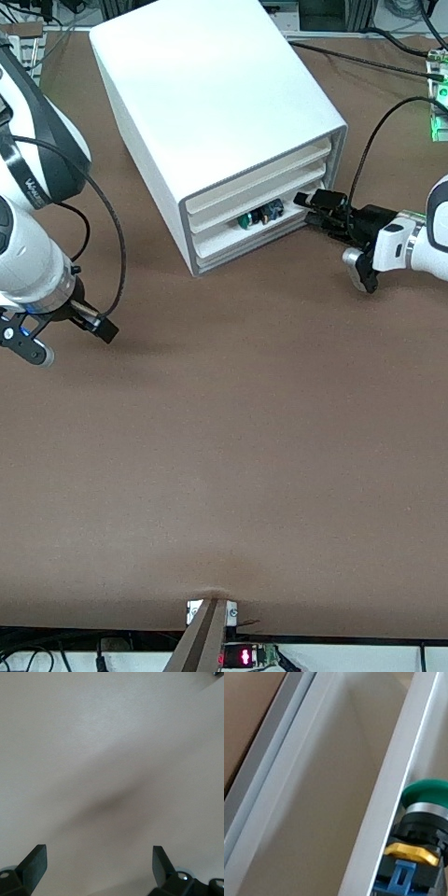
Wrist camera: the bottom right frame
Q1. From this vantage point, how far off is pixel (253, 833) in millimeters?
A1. 213 millimeters

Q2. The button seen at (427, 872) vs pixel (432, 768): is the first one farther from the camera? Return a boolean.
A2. false

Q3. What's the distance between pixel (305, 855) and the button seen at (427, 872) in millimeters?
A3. 90 millimeters

